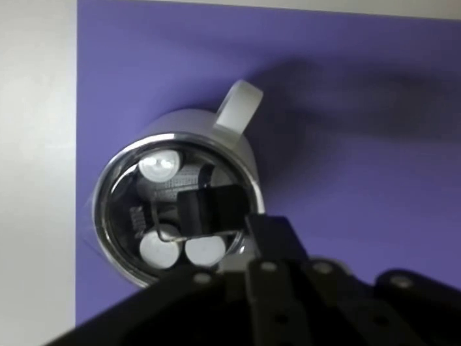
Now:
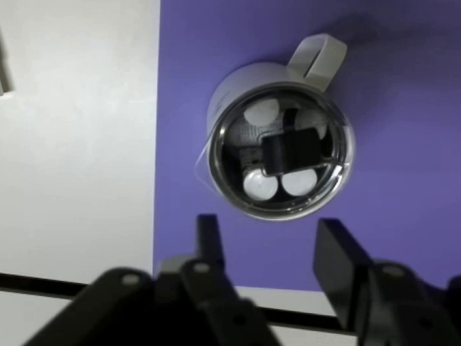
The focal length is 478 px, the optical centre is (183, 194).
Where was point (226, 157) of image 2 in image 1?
[115, 217]
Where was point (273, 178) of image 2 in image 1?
[173, 244]
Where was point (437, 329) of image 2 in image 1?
on the gripper
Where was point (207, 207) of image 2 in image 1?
hidden
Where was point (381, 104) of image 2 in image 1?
[328, 160]
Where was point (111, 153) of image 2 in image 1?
[28, 202]
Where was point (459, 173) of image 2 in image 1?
[422, 243]
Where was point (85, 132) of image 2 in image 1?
[0, 178]
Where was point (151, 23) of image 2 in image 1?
[69, 63]
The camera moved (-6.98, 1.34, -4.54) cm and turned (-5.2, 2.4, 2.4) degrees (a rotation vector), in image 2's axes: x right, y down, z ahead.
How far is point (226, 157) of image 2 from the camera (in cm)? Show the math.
Match in image 1: (115, 217)
Lens distortion: small
Corrected for the turn = (115, 217) rotated by (5.2, -2.4, -2.4) degrees = (95, 177)
Disparity in x = 95 - 226 = -131 px
Pixels from centre = 95 - 183 = -88 px
Depth = (focal length · move right - pixels from centre · move ahead) / disparity = (478 · (-6.98) - (-88) · (-4.54)) / (-131) = (-3336.44 - 399.52) / (-131) = -3735.96 / (-131) = 28.5 cm
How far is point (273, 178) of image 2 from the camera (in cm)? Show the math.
Match in image 1: (173, 244)
Lens distortion: small
Corrected for the turn = (173, 244) rotated by (5.2, -2.4, -2.4) degrees = (154, 201)
Disparity in x = 154 - 273 = -119 px
Pixels from centre = 154 - 183 = -29 px
Depth = (focal length · move right - pixels from centre · move ahead) / disparity = (478 · (-6.98) - (-29) · (-4.54)) / (-119) = (-3336.44 - 131.66) / (-119) = -3468.1 / (-119) = 29.1 cm
